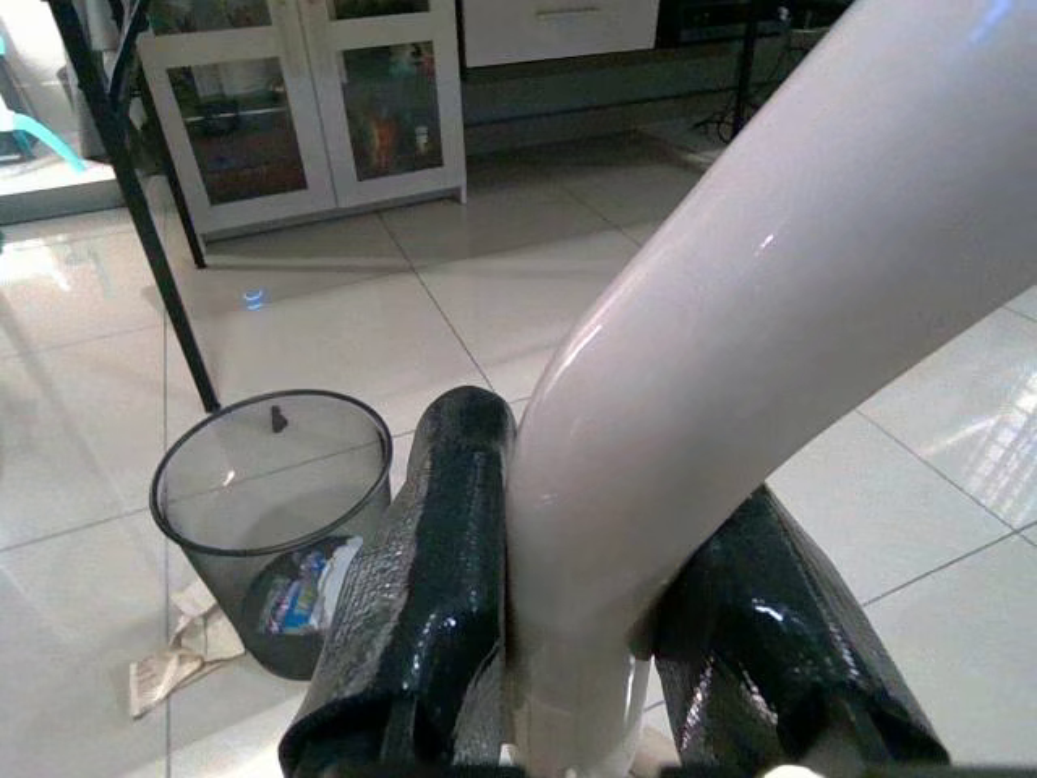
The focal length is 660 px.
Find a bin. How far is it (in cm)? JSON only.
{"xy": [276, 482], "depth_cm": 80.6}
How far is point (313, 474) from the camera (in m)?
0.815
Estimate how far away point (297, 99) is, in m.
1.362
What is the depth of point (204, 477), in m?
0.730
